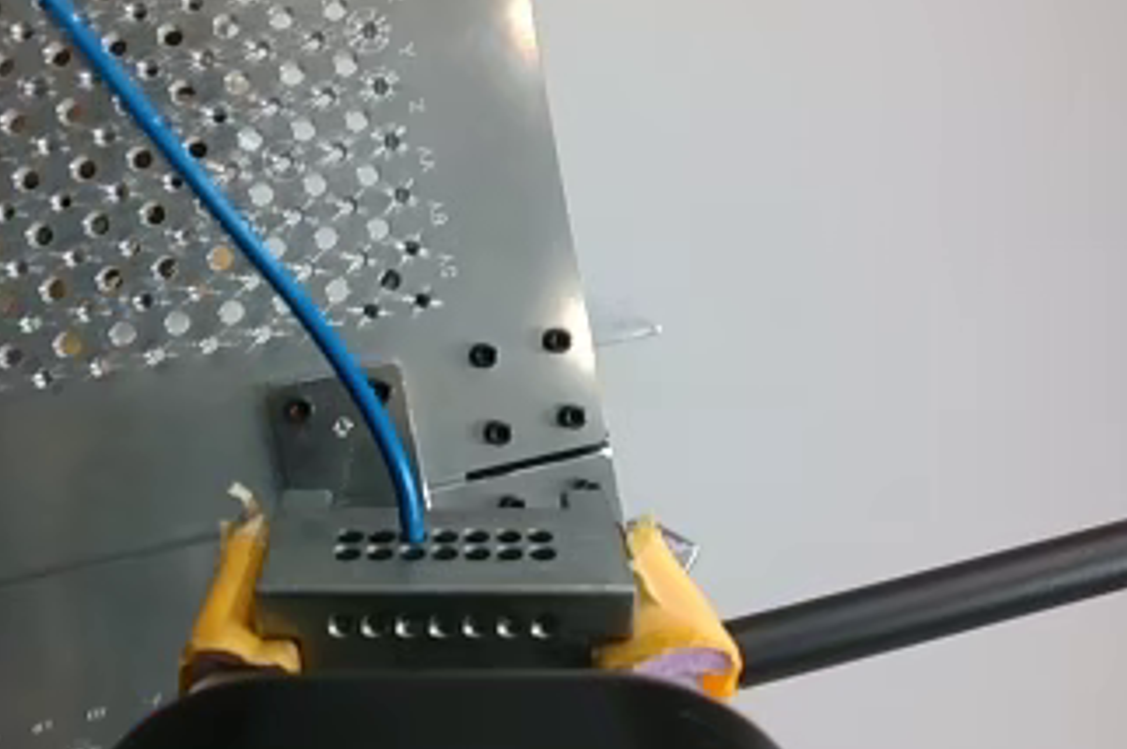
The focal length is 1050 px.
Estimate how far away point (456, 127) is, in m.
0.395
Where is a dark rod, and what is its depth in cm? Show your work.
Pixel: (796, 638)
Endpoints: (946, 569), (961, 630)
Size in the image = √((961 − 946)² + (630 − 569)²) = 63 px
Physical size ≈ 2.7 cm
Distance from the camera = focal length × physical size ÷ size in the image = 1050 × 2.7 ÷ 63 = 45.0 cm
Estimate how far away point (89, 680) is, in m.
0.392
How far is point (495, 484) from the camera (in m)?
0.407
